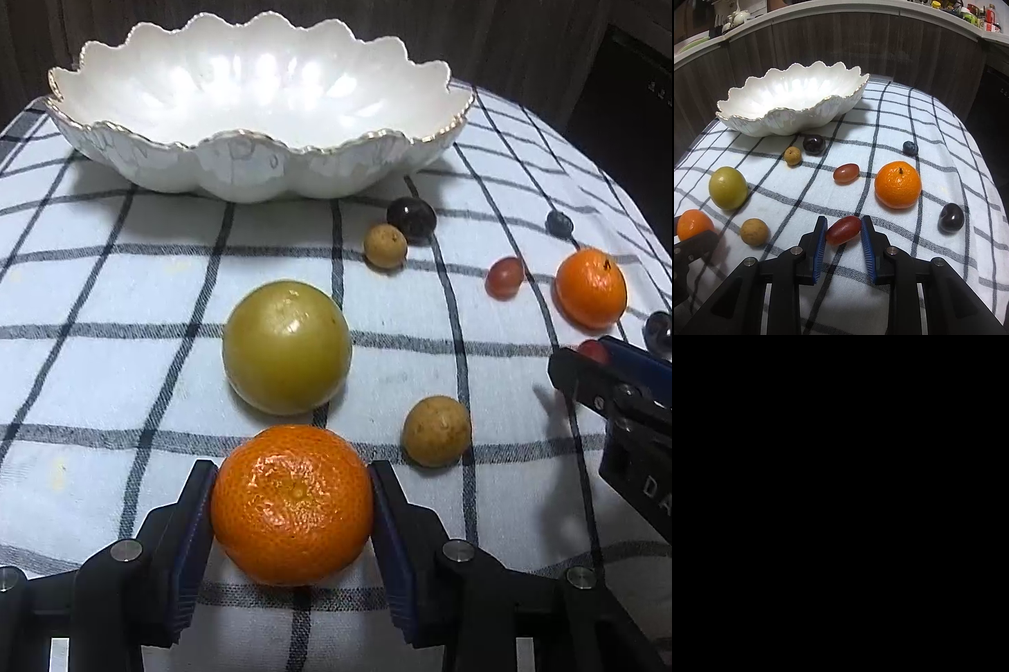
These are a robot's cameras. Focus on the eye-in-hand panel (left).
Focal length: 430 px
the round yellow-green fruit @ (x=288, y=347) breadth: 4.5 cm
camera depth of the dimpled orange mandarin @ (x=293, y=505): 9.2 cm
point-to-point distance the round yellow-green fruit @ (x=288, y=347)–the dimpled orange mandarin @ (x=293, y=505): 5.8 cm
